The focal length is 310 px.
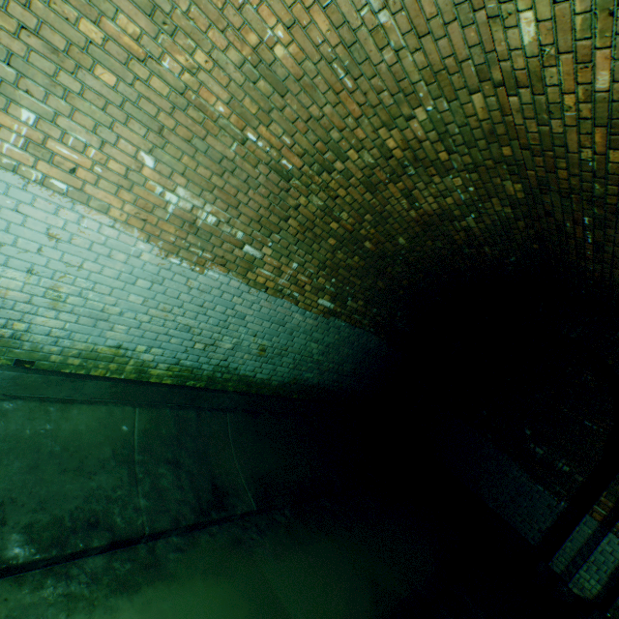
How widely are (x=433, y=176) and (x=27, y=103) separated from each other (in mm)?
3720

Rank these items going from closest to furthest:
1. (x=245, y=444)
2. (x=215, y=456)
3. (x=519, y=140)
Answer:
(x=519, y=140) < (x=215, y=456) < (x=245, y=444)

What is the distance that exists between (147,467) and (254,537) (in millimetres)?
1408

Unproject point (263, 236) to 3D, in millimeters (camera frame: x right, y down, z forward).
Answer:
(-553, -879, 3725)

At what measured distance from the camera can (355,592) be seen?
3.47 m

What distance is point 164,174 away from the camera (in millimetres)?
2850

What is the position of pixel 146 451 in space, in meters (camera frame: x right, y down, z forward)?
(-1.79, 1.55, 3.39)

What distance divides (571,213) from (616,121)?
1400 mm

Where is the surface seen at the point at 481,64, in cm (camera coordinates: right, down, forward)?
(128, -183, 231)

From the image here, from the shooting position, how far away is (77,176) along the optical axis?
2531mm

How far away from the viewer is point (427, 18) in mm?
2131

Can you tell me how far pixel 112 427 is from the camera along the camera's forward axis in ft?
10.8

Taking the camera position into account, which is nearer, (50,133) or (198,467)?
(50,133)

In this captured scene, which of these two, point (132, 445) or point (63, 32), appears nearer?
point (63, 32)

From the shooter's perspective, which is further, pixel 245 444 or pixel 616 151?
pixel 245 444

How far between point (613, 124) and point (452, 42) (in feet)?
4.08

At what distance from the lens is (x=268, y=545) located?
3424 mm

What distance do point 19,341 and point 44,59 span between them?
2280 mm

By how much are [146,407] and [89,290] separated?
1529 millimetres

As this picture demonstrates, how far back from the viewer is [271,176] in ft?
10.8

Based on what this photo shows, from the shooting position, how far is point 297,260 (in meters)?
4.19

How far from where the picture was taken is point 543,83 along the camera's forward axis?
2.11 metres

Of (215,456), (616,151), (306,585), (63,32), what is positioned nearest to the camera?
(63,32)
